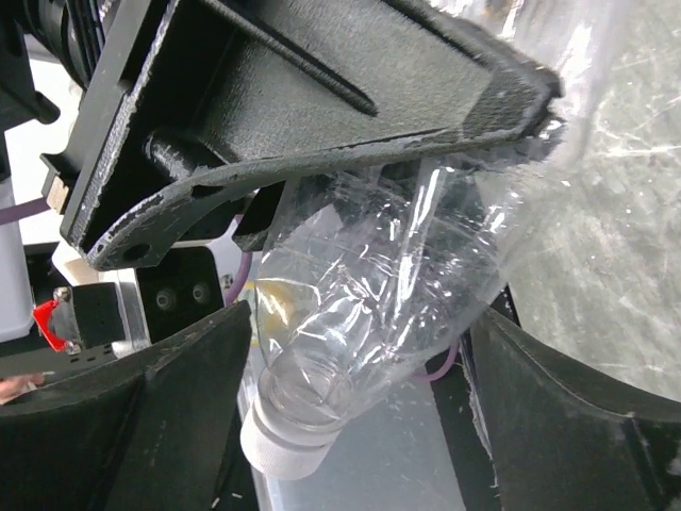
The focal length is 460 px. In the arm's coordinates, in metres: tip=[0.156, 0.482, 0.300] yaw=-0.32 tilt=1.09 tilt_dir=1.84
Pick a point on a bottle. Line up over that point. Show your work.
Bottle: pixel (396, 238)
Going straight down, the gripper lands at: (648, 266)
Offset right in the picture ≈ 0.009 m (as if seen from straight overhead; perspective puts the point's pixel left of the landing spot)
Offset up in the picture ≈ 0.024 m
Picture right, in the arm's axes = (cos(yaw), sin(yaw)) = (cos(-0.32), sin(-0.32)) = (0.949, -0.315)
Picture up, in the arm's axes = (-sin(yaw), cos(yaw)) = (0.315, 0.949)
Move = offset right · picture right + offset up · picture up = 0.009 · (0.949, -0.315) + 0.024 · (0.315, 0.949) = (0.016, 0.020) m
Target = tip + move = (0.156, 0.482) + (0.016, 0.020) = (0.172, 0.502) m
Length of the move = √(0.016² + 0.020²) = 0.026 m
Lined up before moving (within 0.02 m)? 0.026 ≥ 0.02, so no
